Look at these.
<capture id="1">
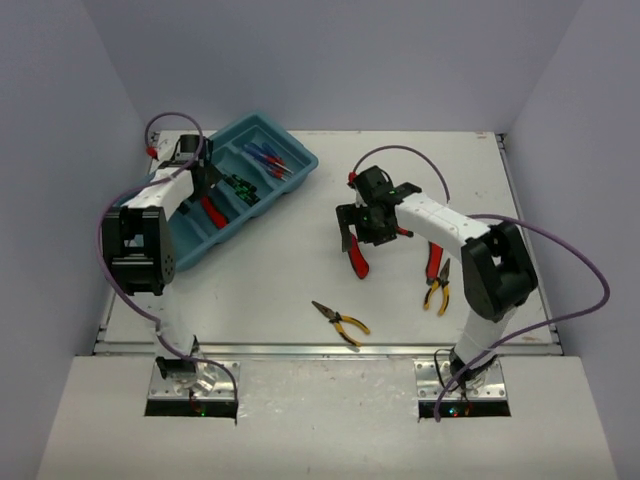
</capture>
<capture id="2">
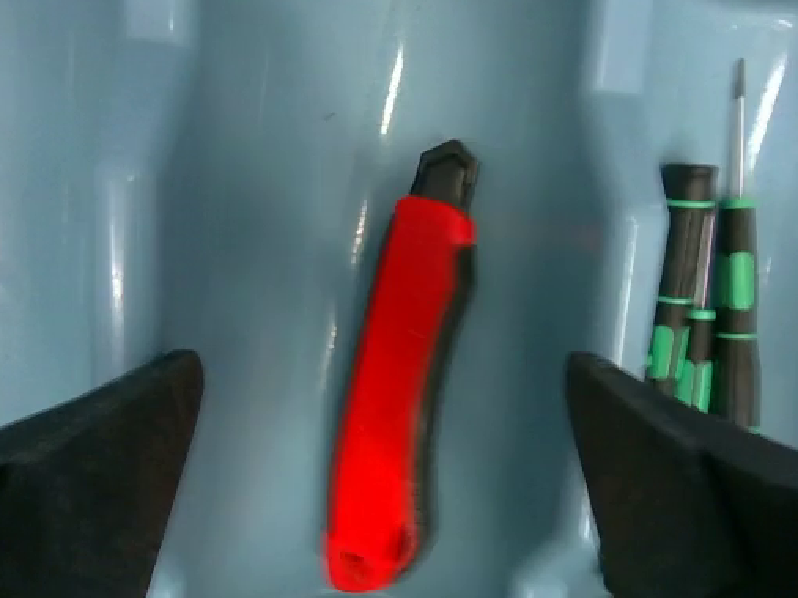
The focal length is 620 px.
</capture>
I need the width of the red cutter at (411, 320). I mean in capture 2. 0.031 meters
